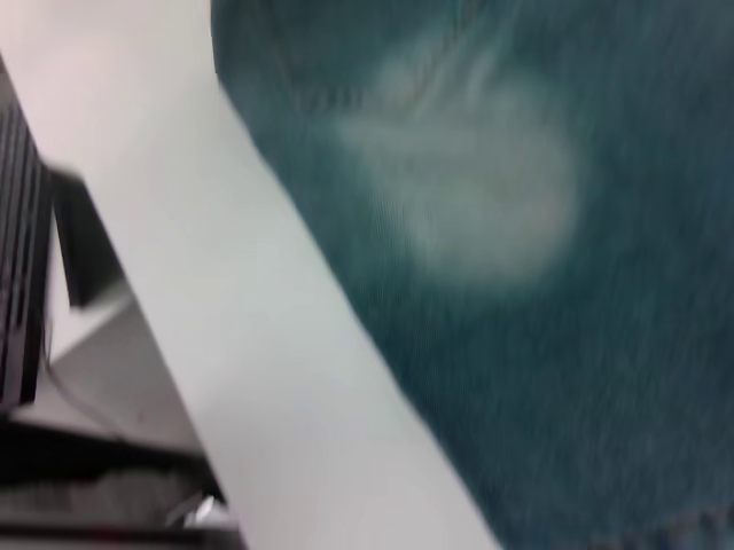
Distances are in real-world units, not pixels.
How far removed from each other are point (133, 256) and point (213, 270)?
66 millimetres

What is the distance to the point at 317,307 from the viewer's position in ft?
1.096

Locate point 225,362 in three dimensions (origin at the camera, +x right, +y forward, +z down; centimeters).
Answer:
(-7.5, 35.0, 4.3)

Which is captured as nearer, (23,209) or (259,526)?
(259,526)

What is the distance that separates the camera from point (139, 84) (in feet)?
1.517

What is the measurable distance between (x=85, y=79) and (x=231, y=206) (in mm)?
195

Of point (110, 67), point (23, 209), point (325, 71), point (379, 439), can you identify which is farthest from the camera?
point (23, 209)

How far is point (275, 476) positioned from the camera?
1.030ft

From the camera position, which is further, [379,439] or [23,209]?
[23,209]

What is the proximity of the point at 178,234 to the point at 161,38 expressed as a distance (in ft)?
0.510

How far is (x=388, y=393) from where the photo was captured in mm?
302

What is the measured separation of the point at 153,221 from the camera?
1.355 ft

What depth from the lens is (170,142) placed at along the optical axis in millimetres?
428

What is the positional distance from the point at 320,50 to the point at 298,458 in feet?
0.733

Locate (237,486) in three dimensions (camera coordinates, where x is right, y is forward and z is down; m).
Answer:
(-0.063, 0.323, 0.097)

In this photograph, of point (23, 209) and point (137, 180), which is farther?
point (23, 209)

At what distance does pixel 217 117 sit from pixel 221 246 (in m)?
0.087

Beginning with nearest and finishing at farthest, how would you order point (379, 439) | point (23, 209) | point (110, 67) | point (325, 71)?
point (379, 439)
point (325, 71)
point (110, 67)
point (23, 209)

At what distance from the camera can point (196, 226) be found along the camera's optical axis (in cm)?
39.4

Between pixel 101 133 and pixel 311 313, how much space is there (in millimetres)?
229

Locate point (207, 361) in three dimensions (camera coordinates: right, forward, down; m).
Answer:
(-0.085, 0.356, 0.043)

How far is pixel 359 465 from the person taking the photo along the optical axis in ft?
0.974

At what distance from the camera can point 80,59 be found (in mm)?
508
